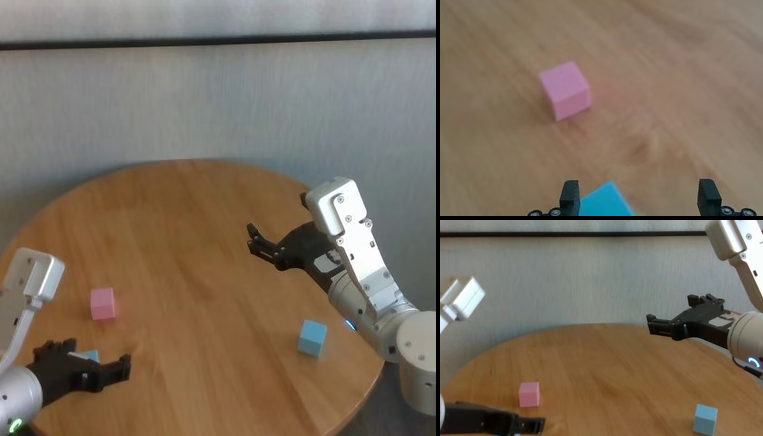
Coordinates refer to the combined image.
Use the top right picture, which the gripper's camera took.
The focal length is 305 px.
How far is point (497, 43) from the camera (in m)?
0.291
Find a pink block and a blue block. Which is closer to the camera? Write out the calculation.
Pink block: pixel (566, 89), depth ≈ 23.4 cm
Blue block: pixel (606, 213), depth ≈ 19.1 cm
Depths: 19.1 < 23.4
Closer: blue block
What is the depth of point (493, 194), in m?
0.220
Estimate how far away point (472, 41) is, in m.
0.290
